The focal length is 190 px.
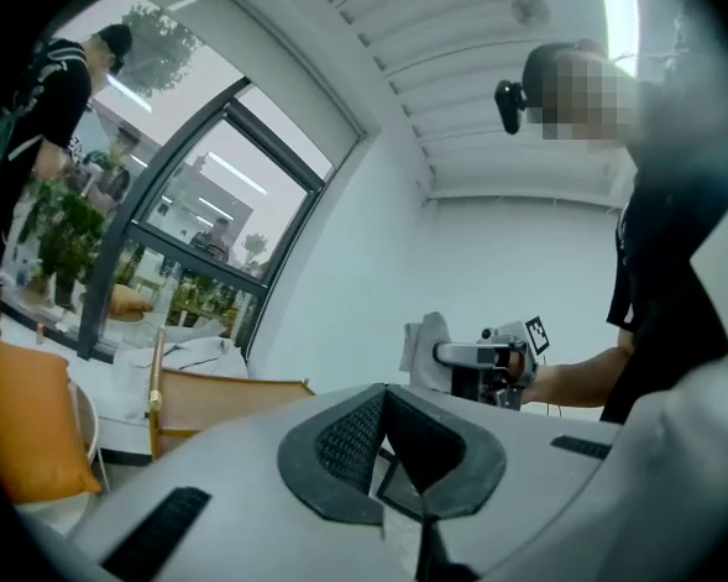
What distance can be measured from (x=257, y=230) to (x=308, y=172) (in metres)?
0.536

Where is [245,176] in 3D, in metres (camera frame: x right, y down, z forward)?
(-0.706, -0.675, 0.917)

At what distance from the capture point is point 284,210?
1160mm

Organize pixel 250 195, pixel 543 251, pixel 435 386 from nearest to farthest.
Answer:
pixel 435 386 → pixel 250 195 → pixel 543 251

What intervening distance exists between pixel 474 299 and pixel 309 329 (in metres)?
1.289

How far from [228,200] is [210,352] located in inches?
32.66

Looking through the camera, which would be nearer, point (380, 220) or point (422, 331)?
point (422, 331)

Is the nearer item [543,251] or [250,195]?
[250,195]

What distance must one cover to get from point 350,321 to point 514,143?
2109 millimetres

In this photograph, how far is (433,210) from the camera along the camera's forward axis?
1938mm

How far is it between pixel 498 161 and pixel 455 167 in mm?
452

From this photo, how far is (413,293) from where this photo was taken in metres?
1.718

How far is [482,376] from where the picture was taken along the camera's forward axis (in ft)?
0.633

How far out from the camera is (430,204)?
198.0 centimetres

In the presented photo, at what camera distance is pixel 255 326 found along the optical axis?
106.4 cm

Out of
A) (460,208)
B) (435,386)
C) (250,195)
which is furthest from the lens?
(460,208)

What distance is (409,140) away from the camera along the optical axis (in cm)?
147.4

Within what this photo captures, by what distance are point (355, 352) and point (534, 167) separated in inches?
92.67

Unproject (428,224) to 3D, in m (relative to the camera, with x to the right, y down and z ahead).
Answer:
(0.693, -0.736, 1.909)

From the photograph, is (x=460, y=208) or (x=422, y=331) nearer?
(x=422, y=331)

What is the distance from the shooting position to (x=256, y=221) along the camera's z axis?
1.039 meters

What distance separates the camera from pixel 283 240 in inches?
45.96

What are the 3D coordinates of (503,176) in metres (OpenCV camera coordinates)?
(1.378, -1.179, 1.420)
